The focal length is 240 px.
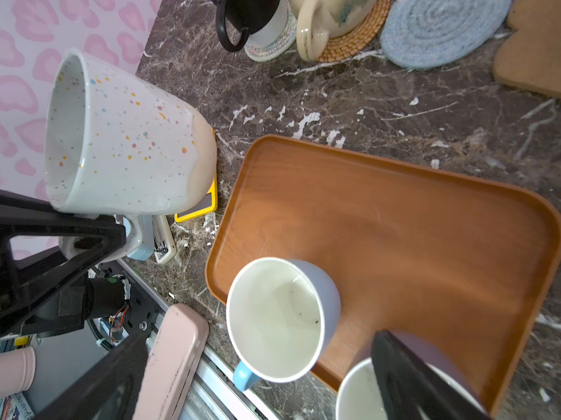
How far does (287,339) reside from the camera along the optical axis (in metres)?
0.225

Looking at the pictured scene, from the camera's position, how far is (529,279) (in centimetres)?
20.2

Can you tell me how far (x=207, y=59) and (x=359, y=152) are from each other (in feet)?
1.088

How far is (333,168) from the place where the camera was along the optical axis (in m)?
0.286

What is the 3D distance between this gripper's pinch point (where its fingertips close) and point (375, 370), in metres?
0.047

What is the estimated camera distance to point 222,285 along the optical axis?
32.6cm

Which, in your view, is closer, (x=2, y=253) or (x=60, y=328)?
(x=2, y=253)

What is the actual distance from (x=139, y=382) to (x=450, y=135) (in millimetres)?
299

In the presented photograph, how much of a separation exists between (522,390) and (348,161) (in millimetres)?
224

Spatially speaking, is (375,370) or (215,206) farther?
(215,206)

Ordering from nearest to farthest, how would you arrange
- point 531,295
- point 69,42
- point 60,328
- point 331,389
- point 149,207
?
1. point 149,207
2. point 531,295
3. point 331,389
4. point 60,328
5. point 69,42

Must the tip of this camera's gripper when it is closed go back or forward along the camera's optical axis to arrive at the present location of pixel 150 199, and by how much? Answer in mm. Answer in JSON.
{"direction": "forward", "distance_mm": 52}

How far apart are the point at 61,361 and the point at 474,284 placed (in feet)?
2.448

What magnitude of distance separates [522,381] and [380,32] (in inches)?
13.40

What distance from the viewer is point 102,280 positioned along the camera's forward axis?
1.253 feet

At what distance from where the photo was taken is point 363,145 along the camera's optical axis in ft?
0.916

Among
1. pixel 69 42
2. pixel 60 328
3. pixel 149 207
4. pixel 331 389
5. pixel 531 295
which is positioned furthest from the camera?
pixel 69 42

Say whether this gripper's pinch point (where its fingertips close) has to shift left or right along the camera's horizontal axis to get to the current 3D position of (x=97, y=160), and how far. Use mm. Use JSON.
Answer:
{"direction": "left", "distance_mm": 82}

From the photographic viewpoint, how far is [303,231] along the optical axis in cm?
28.8

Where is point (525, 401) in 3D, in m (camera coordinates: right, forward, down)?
(0.183, 0.196, 0.135)

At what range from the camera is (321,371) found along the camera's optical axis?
0.826 feet

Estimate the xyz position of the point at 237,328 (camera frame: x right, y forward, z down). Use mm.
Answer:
(-37, 195, 93)

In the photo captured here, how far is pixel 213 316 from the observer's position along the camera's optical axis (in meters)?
0.328

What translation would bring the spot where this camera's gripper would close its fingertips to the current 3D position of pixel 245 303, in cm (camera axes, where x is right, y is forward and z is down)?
(-2.2, 11.5, 2.8)

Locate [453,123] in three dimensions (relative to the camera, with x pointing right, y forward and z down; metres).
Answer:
(0.166, 0.247, -0.079)

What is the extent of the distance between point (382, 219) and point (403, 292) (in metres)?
0.068

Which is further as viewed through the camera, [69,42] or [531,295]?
[69,42]
